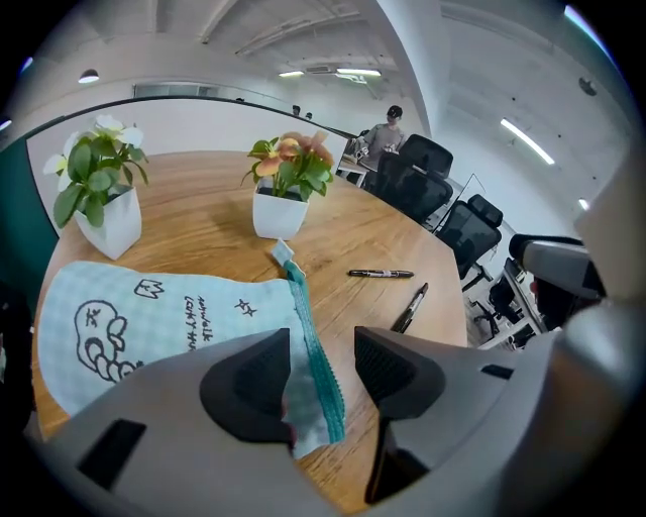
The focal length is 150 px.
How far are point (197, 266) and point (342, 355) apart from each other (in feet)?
0.576

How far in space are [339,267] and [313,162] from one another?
14.1 centimetres

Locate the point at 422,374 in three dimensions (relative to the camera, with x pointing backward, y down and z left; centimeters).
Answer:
(-4.0, 4.2, -3.6)

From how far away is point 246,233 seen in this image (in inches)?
7.99

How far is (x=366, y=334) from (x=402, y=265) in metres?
0.243

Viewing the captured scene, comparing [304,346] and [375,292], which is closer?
[304,346]

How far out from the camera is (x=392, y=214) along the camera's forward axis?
0.546 metres

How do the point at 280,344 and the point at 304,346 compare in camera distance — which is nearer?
the point at 280,344

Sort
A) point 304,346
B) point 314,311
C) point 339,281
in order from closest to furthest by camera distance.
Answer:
point 304,346 → point 314,311 → point 339,281

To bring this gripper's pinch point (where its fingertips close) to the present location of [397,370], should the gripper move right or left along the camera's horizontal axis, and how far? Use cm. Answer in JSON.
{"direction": "right", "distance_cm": 2.5}

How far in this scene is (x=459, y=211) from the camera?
104.6cm

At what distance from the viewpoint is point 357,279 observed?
0.210 meters

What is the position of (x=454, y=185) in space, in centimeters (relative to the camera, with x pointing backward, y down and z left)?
(-279.4, -170.0, -323.5)

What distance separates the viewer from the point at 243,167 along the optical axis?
42.2 centimetres

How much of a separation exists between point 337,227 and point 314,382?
10.36 inches

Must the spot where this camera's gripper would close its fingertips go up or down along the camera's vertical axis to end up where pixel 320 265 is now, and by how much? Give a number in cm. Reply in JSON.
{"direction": "up", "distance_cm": 4.0}

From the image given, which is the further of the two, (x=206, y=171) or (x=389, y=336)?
(x=206, y=171)

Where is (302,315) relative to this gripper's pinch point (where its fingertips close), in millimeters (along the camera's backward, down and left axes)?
(-14, -2, 24)

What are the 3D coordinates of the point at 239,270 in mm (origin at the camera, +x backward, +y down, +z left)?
(-157, 16, 90)

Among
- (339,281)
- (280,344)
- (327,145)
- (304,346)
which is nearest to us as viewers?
(280,344)

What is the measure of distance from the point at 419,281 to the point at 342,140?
1.205m

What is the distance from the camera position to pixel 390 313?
0.181 meters

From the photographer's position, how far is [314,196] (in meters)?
0.399

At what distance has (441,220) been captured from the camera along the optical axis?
9.419 feet

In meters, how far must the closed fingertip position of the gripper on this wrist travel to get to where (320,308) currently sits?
0.049

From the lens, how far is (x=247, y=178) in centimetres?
36.1

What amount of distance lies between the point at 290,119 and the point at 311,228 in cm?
78.8
